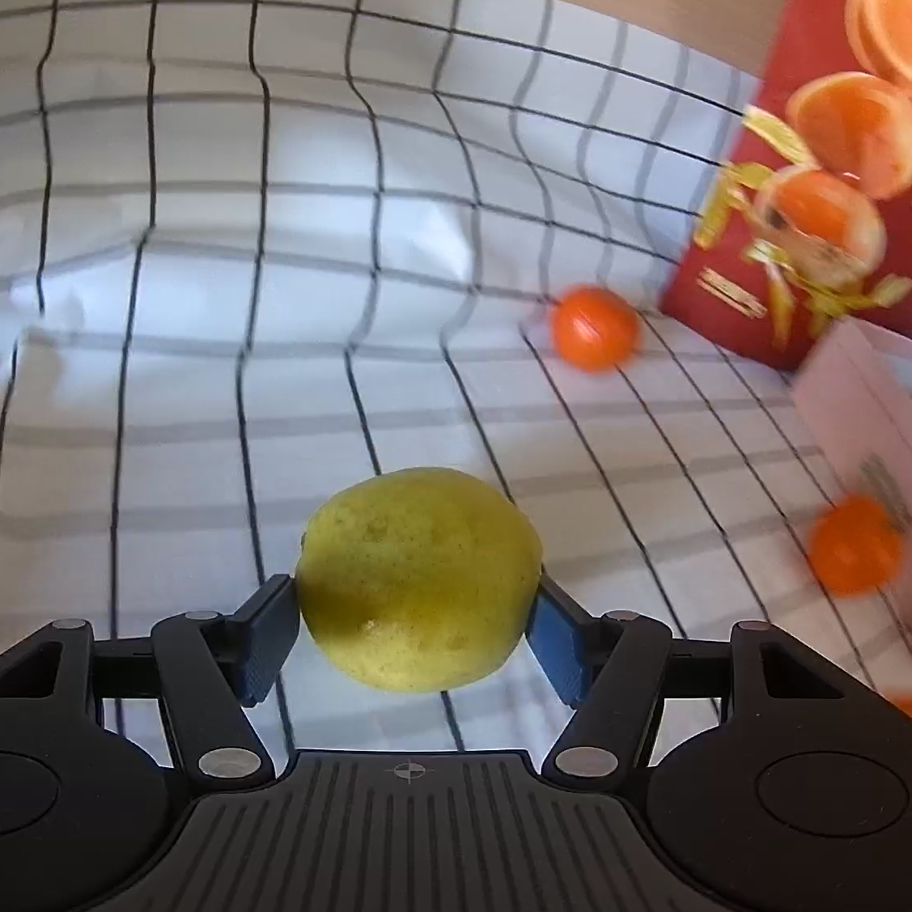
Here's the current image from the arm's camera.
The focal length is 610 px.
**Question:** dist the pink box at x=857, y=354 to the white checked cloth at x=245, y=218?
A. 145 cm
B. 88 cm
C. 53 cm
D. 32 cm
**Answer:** D. 32 cm

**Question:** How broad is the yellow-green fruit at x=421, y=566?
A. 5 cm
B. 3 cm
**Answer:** A. 5 cm

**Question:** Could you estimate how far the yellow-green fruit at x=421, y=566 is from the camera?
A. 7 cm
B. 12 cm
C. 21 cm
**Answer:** B. 12 cm

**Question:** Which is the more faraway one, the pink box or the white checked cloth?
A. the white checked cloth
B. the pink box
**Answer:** B. the pink box

